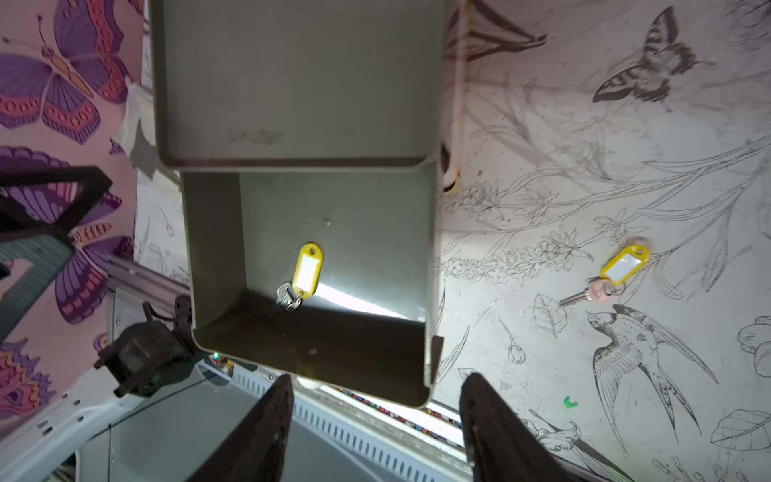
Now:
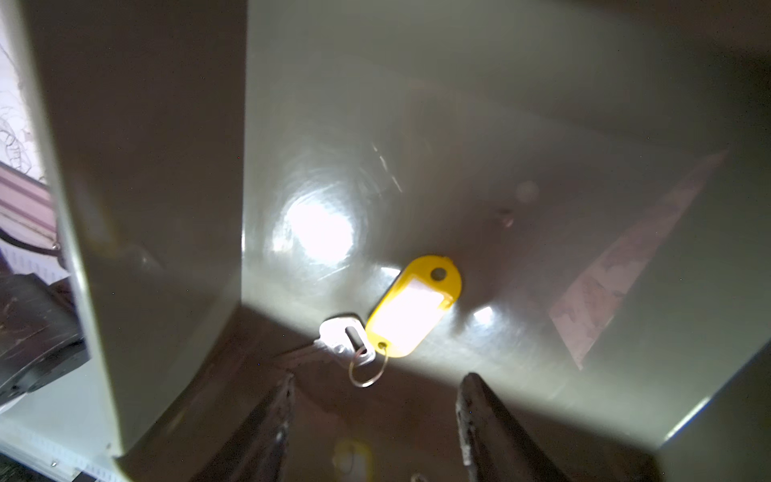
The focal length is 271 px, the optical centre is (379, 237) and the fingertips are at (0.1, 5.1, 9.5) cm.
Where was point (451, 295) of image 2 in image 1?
[319, 260]
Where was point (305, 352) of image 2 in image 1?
[276, 308]
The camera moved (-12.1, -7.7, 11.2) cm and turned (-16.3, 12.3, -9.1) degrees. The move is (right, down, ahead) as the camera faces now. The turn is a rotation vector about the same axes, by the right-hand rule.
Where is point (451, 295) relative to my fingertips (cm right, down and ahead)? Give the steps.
Same point in image 1: (319, 260)
Lens distortion: small
Corrected for the turn = (319, 260) rotated by (16.3, -12.3, 9.1) degrees = (255, 165)
Shift in x = 255 - 451 = -196 px
Pixels from centre = 255 - 379 = -124 px
Depth = (focal length * move right - pixels from centre * move ahead) / shift = (271 * (-12.1) - (-124) * 11.2) / (-196) = (-3279.1 - (-1388.8)) / (-196) = -1890.3 / (-196) = 9.6 cm
Right of the camera: about 2.6 cm
Down from the camera: about 1.9 cm
From the fingertips = (right, down, depth) - fingertips = (2.6, 1.9, 9.6) - (0.1, 5.1, 9.5) = (2.5, -3.2, 0.1) cm
Would the fingertips close on that exact spot? no
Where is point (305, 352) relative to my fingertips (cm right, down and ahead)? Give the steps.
Same point in image 1: (276, 308)
Lens distortion: small
Corrected for the turn = (276, 308) rotated by (16.3, -12.3, 9.1) degrees = (201, 209)
Shift in y = 209 - 352 = -143 px
Pixels from centre = 209 - 237 = -28 px
Depth = (focal length * move down - pixels from centre * move ahead) / shift = (271 * (-7.7) - (-28) * 11.2) / (-143) = (-2086.7 - (-313.6)) / (-143) = -1773.1 / (-143) = 12.4 cm
Right of the camera: about -3.4 cm
Down from the camera: about 4.9 cm
From the fingertips = (right, down, depth) - fingertips = (-3.4, 4.9, 12.4) - (0.1, 5.1, 9.5) = (-3.5, -0.2, 2.9) cm
Would the fingertips close on that exact spot? no
